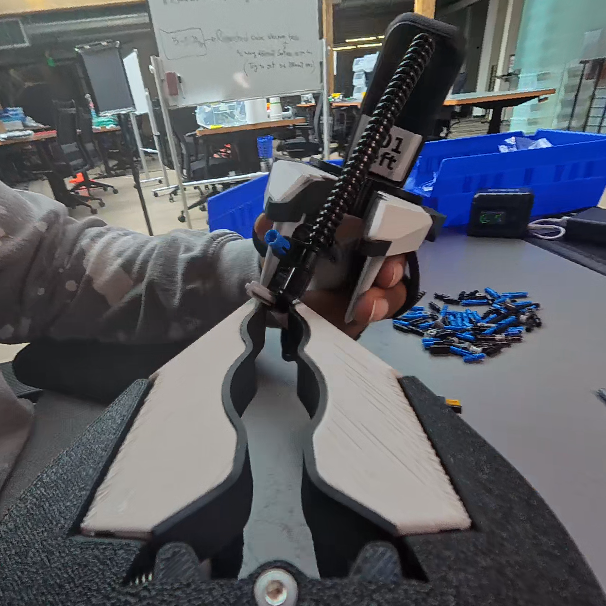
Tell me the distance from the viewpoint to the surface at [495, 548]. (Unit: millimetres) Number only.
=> 59
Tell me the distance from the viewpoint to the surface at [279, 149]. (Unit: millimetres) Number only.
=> 3893
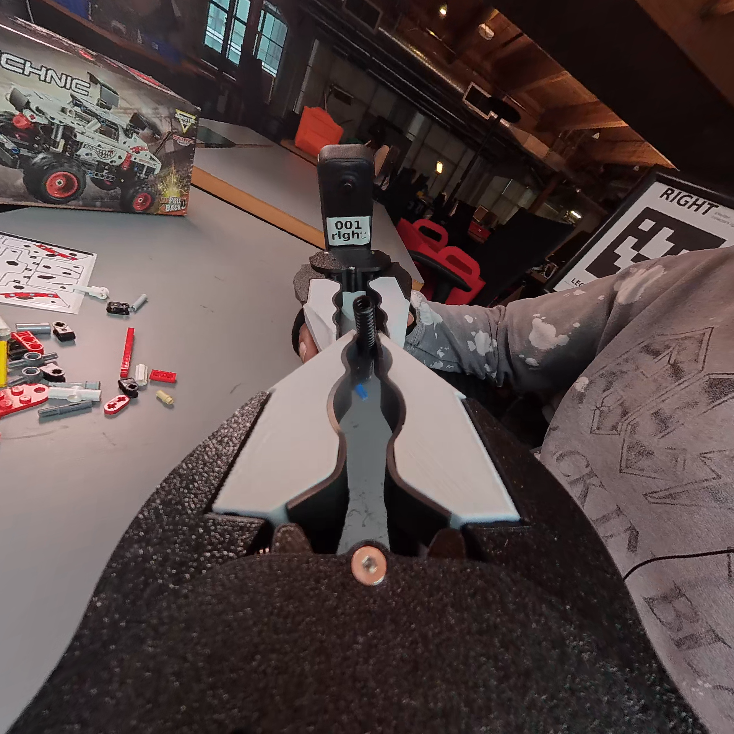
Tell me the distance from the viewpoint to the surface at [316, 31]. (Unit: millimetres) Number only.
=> 4198
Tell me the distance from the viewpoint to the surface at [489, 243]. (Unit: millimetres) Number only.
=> 1354
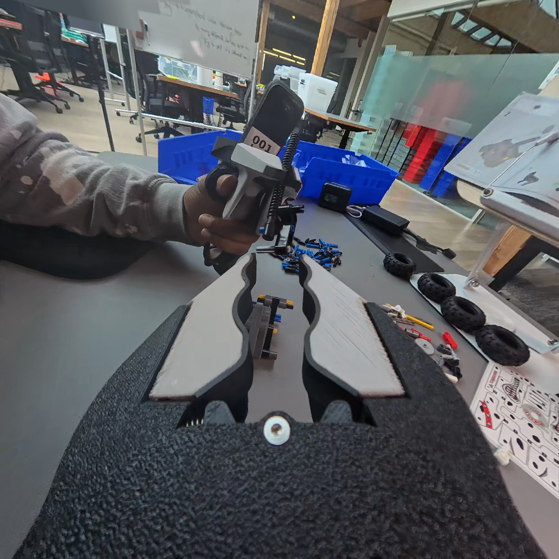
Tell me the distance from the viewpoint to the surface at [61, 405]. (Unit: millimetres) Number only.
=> 175
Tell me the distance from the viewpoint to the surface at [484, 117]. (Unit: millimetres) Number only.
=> 3275
